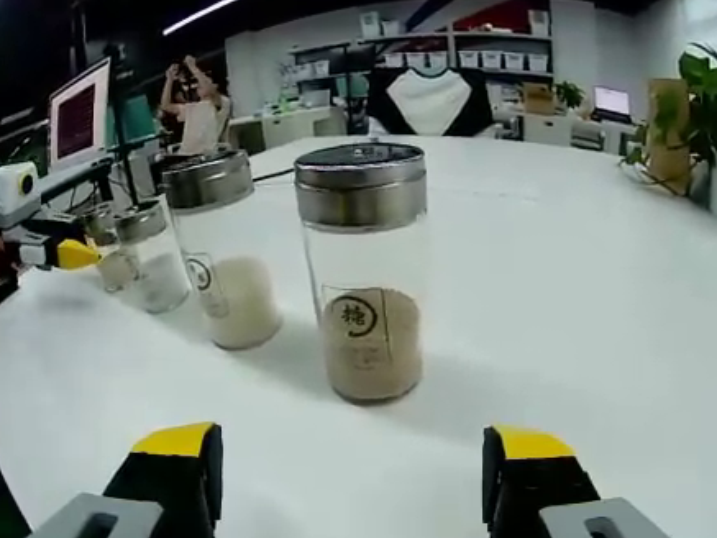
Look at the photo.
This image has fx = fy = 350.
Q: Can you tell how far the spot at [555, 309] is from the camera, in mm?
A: 226mm
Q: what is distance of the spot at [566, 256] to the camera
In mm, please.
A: 293mm
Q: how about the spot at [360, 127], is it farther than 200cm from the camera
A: yes
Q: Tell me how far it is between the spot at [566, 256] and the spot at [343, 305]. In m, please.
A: 0.258m
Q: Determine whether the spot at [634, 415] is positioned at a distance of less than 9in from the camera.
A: yes
